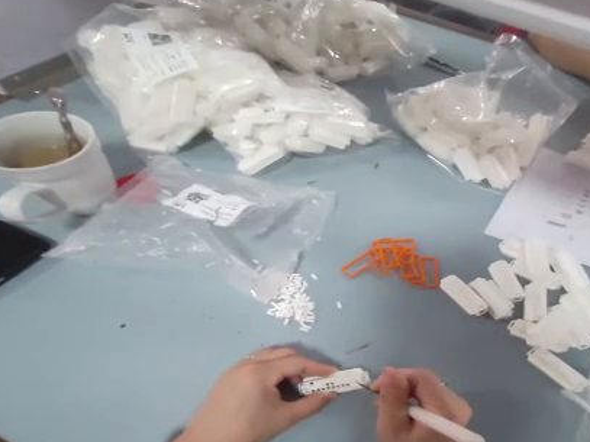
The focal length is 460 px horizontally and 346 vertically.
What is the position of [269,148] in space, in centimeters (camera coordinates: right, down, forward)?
(-2.5, -10.9, 56.9)

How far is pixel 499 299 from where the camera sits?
0.42m

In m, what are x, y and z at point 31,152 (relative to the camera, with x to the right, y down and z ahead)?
(-0.251, -0.084, 0.523)

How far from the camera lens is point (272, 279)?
0.46m

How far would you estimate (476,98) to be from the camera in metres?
0.60

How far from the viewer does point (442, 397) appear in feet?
0.94

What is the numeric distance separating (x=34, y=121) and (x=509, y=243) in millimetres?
497

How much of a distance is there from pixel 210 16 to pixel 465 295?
534 millimetres

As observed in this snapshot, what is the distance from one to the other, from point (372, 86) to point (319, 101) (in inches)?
7.23

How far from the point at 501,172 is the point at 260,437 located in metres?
0.45

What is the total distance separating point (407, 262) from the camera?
468 millimetres

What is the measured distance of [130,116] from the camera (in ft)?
1.94

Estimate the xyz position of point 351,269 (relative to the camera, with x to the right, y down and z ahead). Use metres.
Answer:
(0.060, 0.067, 0.472)

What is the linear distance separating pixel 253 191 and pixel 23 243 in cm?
23.3

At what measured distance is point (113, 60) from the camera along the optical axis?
0.58 meters

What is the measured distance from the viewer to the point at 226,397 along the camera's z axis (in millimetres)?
327

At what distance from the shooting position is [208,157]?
2.022 feet
